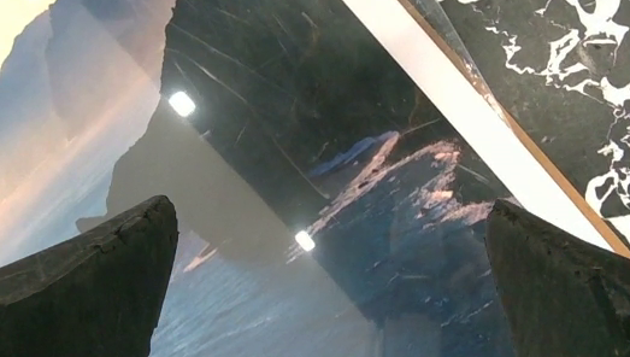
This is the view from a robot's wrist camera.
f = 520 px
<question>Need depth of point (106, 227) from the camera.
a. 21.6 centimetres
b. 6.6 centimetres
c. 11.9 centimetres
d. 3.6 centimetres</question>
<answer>c. 11.9 centimetres</answer>
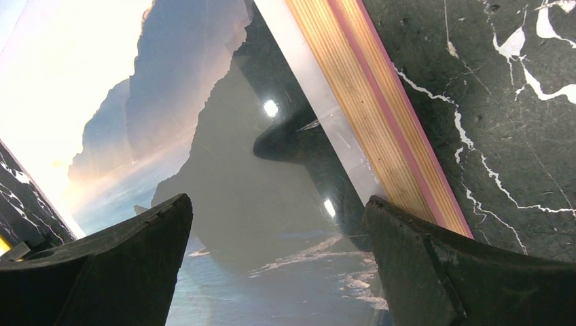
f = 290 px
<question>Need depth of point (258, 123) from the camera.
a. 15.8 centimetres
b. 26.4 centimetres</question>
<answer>a. 15.8 centimetres</answer>
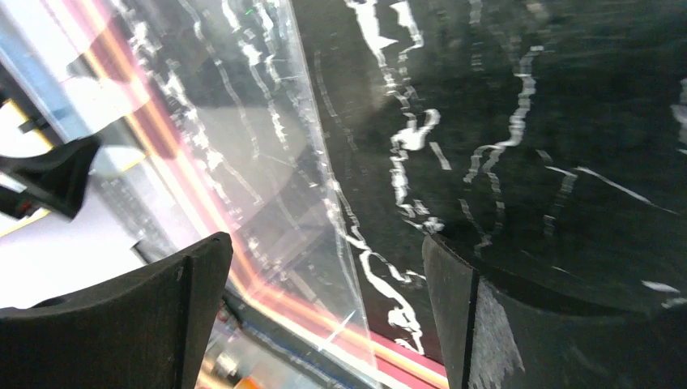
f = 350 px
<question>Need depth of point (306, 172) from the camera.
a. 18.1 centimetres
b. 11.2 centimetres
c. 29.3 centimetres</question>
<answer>a. 18.1 centimetres</answer>
